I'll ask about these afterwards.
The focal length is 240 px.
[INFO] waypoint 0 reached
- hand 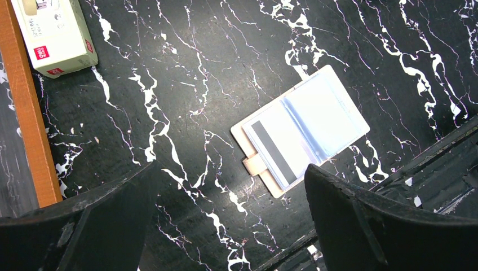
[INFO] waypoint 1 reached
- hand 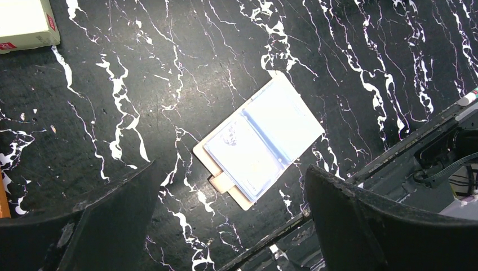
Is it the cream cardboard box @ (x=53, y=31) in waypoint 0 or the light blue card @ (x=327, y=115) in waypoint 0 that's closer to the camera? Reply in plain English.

Between the light blue card @ (x=327, y=115) in waypoint 0 and the cream cardboard box @ (x=53, y=31) in waypoint 0, the nearer to the camera turns out to be the cream cardboard box.

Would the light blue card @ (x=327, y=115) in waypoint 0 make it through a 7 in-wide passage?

Yes

